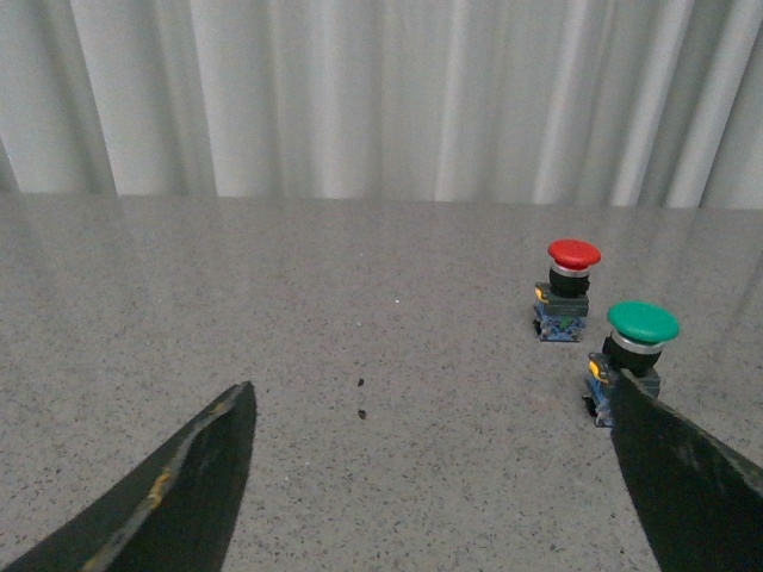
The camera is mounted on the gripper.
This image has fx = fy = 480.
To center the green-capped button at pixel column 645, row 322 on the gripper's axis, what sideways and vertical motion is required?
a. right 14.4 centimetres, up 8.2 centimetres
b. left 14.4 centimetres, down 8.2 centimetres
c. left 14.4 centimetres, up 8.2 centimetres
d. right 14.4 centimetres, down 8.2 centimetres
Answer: d
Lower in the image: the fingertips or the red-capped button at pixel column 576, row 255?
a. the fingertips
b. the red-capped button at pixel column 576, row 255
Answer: a
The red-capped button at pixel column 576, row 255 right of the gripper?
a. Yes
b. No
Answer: a
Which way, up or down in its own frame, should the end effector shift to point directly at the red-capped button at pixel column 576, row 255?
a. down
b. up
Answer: a
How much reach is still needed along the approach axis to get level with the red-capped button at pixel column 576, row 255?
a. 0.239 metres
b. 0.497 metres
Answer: a
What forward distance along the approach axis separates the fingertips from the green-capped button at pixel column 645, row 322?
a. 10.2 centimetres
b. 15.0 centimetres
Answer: b
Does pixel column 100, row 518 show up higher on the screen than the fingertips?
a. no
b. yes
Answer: a
